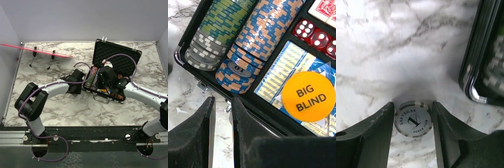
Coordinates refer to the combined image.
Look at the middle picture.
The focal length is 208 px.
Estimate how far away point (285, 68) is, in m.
0.212
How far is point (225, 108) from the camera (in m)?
0.265
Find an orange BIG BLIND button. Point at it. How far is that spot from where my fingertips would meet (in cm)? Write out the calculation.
Where the fingertips would meet: pixel (224, 102), depth ~ 14.9 cm
Orange BIG BLIND button: pixel (308, 96), depth ~ 19.6 cm
Ahead = object depth - fingertip depth = 19.6 - 14.9 = 4.7 cm
Right of the fingertips ~ 7.8 cm
Down from the fingertips ~ 0.1 cm
Straight-line distance = sqrt(ahead**2 + right**2 + down**2) = sqrt(4.7**2 + 7.8**2 + 0.1**2) = 9.1 cm
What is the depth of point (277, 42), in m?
0.211
